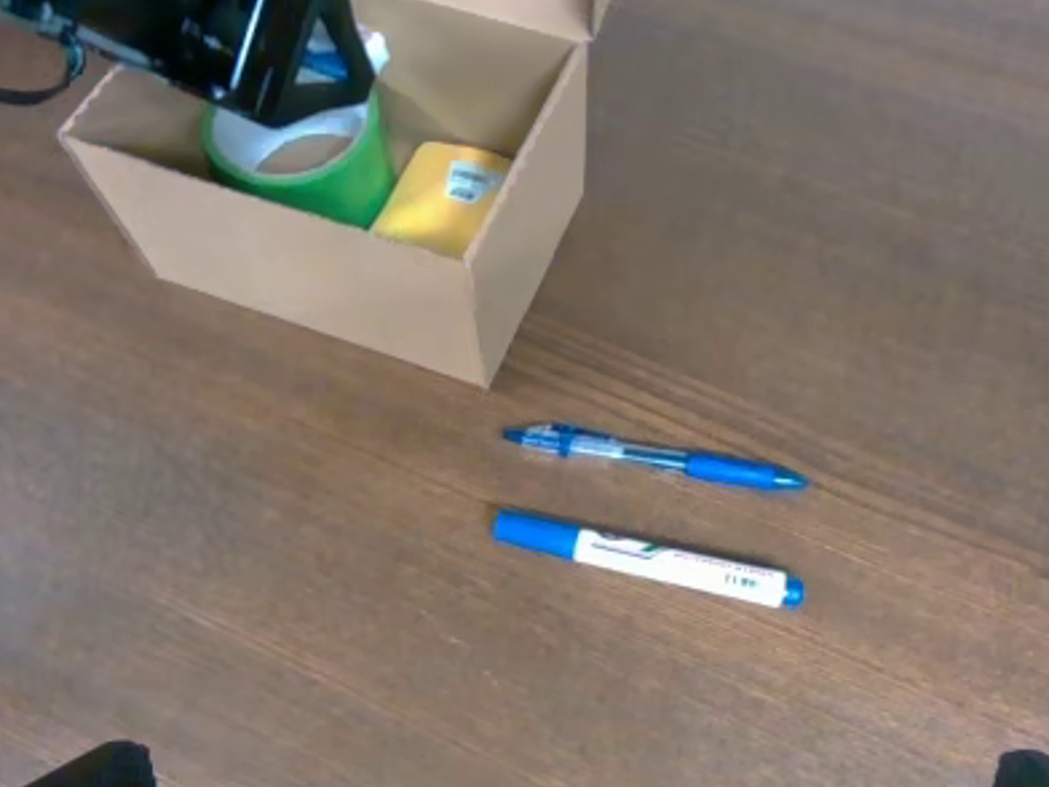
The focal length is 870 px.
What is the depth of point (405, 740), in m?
0.363
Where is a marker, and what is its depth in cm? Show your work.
Location: (563, 539)
Edges: (496, 525), (804, 596)
Size in the image = √((804 − 496)² + (596 − 525)²) = 316 px
Real size ≈ 13.9 cm
Depth = focal length × real size / size in the image = 870 × 13.9 / 316 = 38.3 cm
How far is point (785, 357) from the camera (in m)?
0.442
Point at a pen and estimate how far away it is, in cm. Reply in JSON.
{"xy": [563, 440], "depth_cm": 41.2}
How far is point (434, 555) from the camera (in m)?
0.397
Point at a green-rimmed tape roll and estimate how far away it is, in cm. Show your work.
Location: (343, 191)
Edges: (215, 173), (388, 159)
Size in the image = √((388 − 215)² + (173 − 159)²) = 174 px
Real size ≈ 8.5 cm
Depth = focal length × real size / size in the image = 870 × 8.5 / 174 = 42.5 cm
